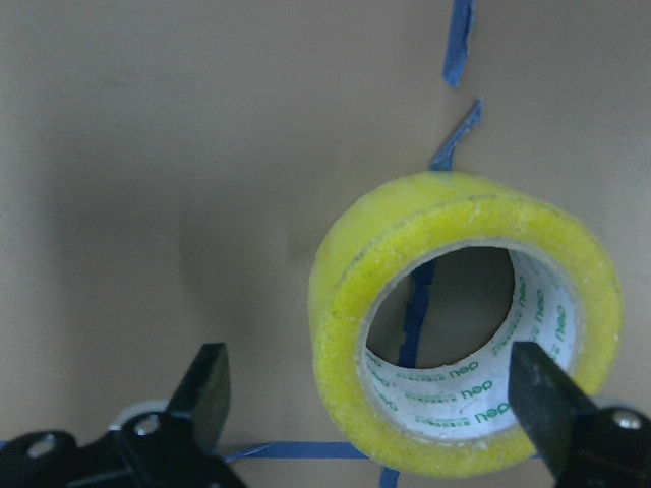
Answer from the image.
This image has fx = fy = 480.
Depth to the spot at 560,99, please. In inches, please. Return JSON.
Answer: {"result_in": 7.5}
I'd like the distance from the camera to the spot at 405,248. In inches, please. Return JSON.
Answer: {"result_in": 6.0}
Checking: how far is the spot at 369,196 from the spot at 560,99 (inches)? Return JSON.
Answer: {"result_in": 3.4}
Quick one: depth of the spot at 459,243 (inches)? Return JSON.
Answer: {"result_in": 6.0}
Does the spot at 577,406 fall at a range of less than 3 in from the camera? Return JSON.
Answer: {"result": false}
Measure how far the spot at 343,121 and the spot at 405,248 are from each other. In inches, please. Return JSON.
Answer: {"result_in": 2.5}
